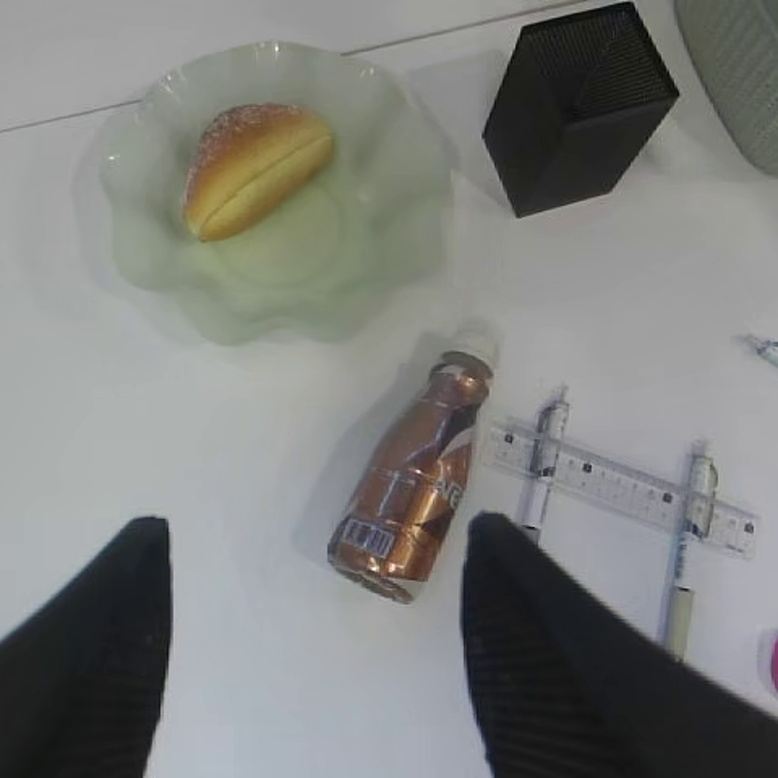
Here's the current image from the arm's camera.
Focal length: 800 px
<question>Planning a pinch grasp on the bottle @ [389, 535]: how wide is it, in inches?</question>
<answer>2.0 inches</answer>
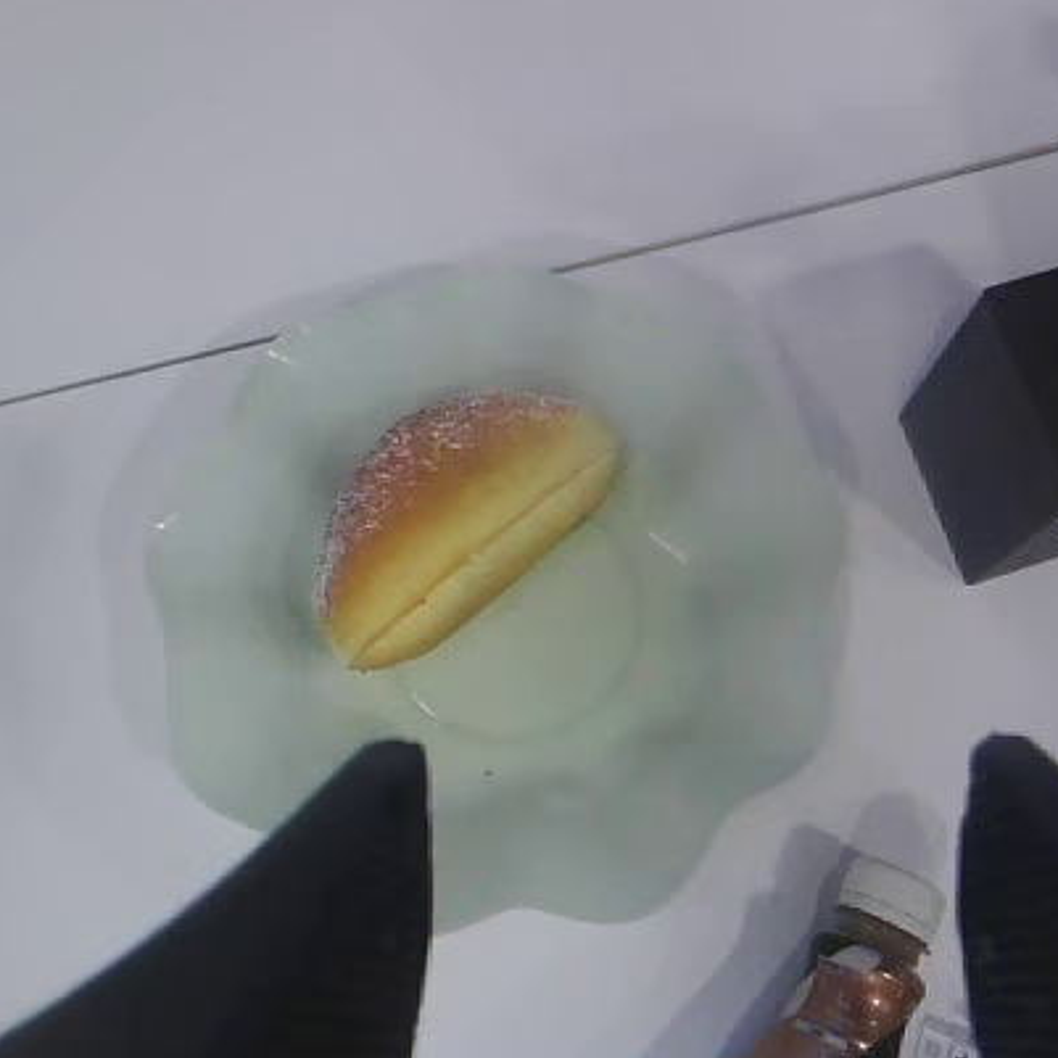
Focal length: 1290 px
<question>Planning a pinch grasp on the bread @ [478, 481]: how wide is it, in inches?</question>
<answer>2.5 inches</answer>
